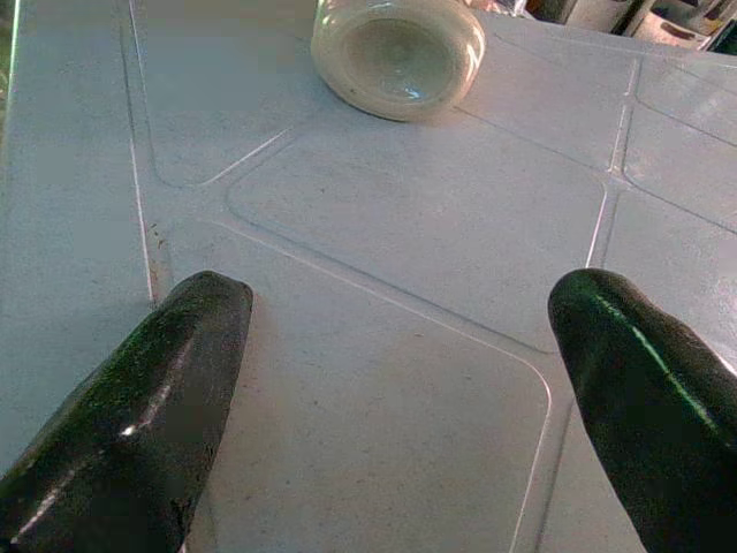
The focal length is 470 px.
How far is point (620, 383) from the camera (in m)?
0.08
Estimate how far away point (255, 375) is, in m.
0.10
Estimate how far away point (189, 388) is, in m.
0.07
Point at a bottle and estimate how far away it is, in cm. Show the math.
Pixel: (400, 60)
Opposite edges: (313, 60), (480, 60)
Size in pixels = 480 − 313 = 167 px
Real size ≈ 6.2 cm
Depth = focal length × real size ÷ size in pixels = 470 × 6.2 ÷ 167 = 17.4 cm
